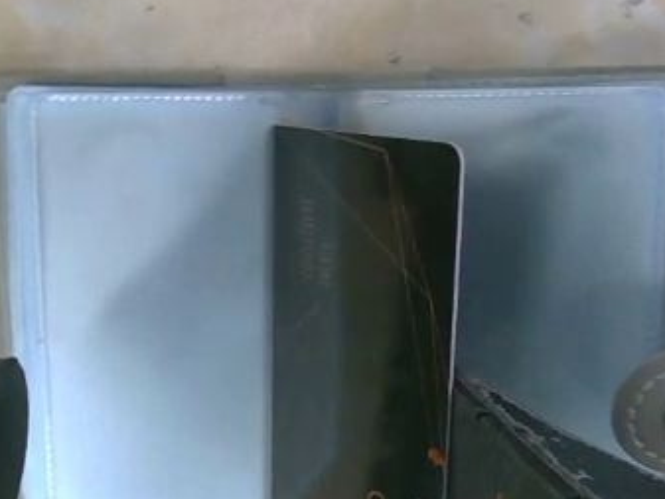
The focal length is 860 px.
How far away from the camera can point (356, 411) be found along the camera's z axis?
0.149 metres

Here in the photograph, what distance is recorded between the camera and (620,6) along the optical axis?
16.8 centimetres

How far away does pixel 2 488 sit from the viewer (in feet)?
0.415

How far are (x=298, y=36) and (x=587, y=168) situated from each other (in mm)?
62

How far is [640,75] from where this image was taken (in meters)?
0.163

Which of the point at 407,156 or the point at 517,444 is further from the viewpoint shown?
the point at 407,156

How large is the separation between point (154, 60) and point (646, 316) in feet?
0.361

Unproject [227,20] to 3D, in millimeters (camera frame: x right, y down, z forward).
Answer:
(-22, -47, 175)

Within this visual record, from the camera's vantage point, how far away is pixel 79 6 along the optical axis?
6.95 inches

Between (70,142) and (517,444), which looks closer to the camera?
(517,444)

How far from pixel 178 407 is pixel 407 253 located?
7.1 centimetres

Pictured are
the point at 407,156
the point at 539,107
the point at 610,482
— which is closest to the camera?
the point at 610,482

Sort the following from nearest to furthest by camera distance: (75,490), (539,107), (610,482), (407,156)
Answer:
1. (610,482)
2. (407,156)
3. (539,107)
4. (75,490)

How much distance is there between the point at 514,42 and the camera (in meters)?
0.171

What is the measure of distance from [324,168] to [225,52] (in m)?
0.041

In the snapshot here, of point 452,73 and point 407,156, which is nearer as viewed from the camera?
point 407,156

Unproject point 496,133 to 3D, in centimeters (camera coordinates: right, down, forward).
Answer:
(3.0, -2.2, 16.4)

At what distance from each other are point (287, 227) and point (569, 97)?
5.7 cm

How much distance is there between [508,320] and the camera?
0.169m

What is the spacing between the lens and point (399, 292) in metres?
0.136

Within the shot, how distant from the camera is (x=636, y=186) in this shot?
163 mm

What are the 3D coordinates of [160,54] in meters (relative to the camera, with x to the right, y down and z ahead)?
(-0.036, -0.041, 0.177)

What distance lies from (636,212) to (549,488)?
8.6 cm
